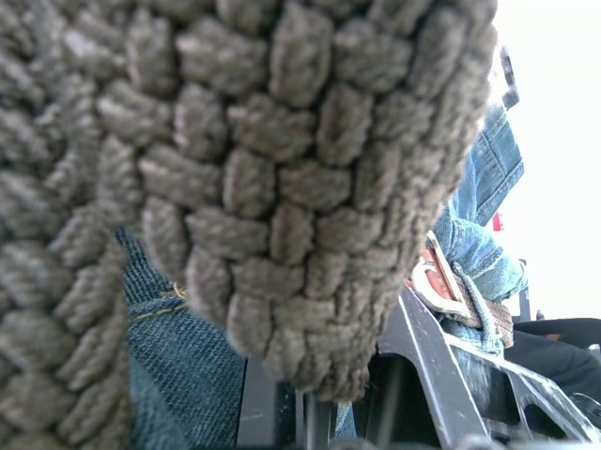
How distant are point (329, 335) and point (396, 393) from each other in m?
0.020

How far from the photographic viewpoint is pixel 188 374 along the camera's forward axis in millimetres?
82

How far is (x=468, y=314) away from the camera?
0.380ft

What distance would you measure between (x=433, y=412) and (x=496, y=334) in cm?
7.8

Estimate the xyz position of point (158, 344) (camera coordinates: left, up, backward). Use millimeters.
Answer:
(32, -28, -83)

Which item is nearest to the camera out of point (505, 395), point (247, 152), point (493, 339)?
point (247, 152)

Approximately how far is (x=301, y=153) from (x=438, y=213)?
25mm

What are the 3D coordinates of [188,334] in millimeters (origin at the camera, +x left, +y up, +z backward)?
(27, -27, -89)

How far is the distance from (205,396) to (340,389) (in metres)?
0.038

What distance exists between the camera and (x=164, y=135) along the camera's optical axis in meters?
0.049

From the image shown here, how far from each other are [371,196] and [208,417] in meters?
0.063

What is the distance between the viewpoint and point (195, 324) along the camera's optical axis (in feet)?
0.302

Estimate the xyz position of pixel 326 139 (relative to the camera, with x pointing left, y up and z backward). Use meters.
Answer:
(-0.003, 0.010, -0.045)

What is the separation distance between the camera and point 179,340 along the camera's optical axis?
0.087 metres

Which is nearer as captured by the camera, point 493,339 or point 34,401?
point 34,401

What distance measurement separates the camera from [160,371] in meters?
0.078

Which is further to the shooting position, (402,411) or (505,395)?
(505,395)

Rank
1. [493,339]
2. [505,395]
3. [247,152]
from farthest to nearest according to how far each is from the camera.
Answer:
[493,339]
[505,395]
[247,152]

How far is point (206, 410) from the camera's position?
0.080 metres

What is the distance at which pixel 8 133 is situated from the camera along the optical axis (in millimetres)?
50

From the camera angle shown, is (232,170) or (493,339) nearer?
(232,170)

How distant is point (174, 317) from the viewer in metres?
0.091
